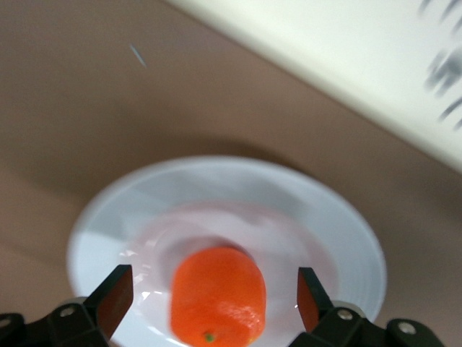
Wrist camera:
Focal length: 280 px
Question: How far forward must the end effector still travel before its fingertips draw even with the plate located at (346, 238)? Roughly is fine. Use a full sentence.
Answer: Depth-wise, along the approach, the plate located at (346, 238) lies in front of the fingers by 24 millimetres.

Question: From the wrist camera, does the plate located at (346, 238) show up left or right of the gripper? Use a full sentence.
Answer: Compared with the jaws, the plate located at (346, 238) is off to the right.

